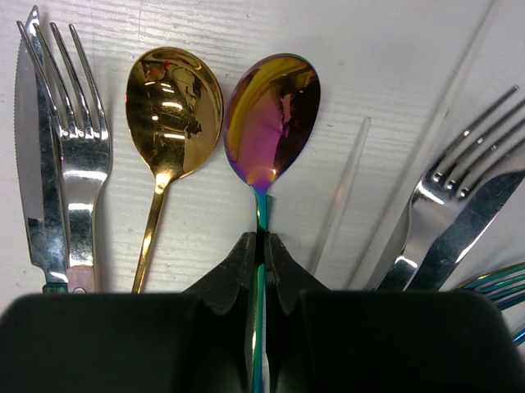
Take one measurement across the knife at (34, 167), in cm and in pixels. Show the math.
Actual span ≈ 1.9 cm
Endpoints: (17, 169), (58, 165)
Span in pixels = √((58 - 17)² + (169 - 165)²) = 41 px
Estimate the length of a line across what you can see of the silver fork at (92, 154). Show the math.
Actual span ≈ 2.2 cm
Endpoints: (61, 158), (110, 152)
Span in pixels = √((110 - 61)² + (158 - 152)²) = 49 px
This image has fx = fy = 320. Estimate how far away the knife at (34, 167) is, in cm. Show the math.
Distance from the camera = focal length × actual span / span in pixels = 320 × 1.9 / 41 = 14.8 cm
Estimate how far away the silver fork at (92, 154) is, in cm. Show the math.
Distance from the camera = focal length × actual span / span in pixels = 320 × 2.2 / 49 = 14.4 cm
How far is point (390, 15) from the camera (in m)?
0.133
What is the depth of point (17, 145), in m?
0.143
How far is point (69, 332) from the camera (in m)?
0.032
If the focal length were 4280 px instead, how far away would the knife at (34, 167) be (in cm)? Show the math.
Distance from the camera = focal length × actual span / span in pixels = 4280 × 1.9 / 41 = 198.3 cm
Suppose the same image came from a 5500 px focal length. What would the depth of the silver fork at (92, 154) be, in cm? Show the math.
Distance from the camera = focal length × actual span / span in pixels = 5500 × 2.2 / 49 = 246.9 cm
